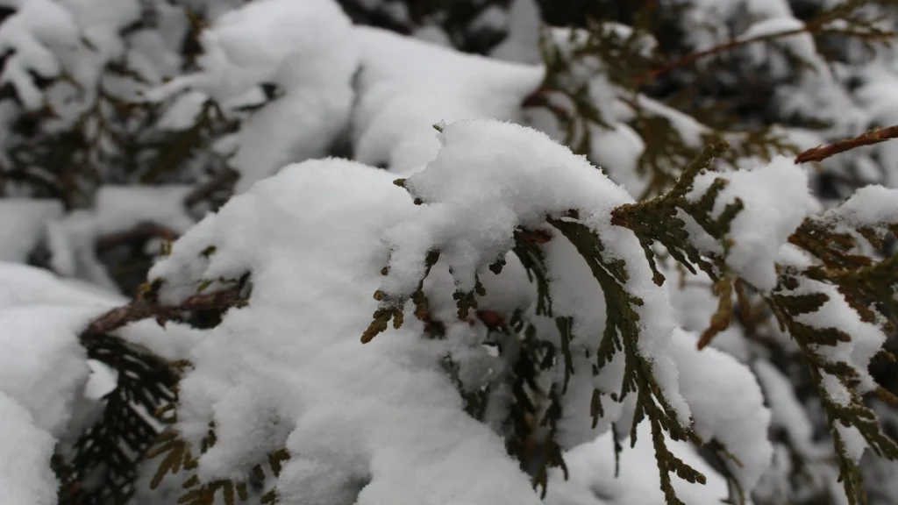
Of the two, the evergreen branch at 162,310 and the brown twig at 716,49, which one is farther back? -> The brown twig.
